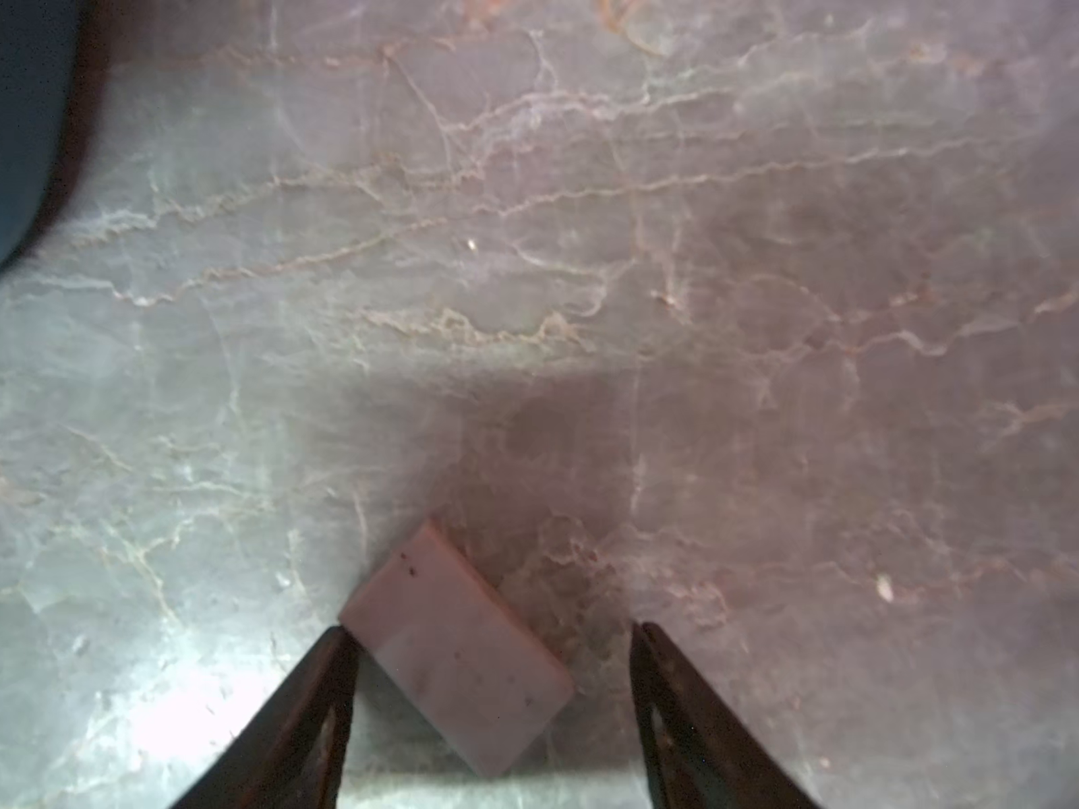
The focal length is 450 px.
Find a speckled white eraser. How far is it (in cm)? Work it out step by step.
Pixel: (425, 616)
Opposite edges: (381, 568), (536, 737)
Apparent size = √((536 − 381)² + (737 − 568)²) = 229 px
True size ≈ 4.4 cm
Distance = focal length × true size ÷ apparent size = 450 × 4.4 ÷ 229 = 8.6 cm
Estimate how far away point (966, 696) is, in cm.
10.7
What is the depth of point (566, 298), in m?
0.104
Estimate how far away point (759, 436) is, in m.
0.106
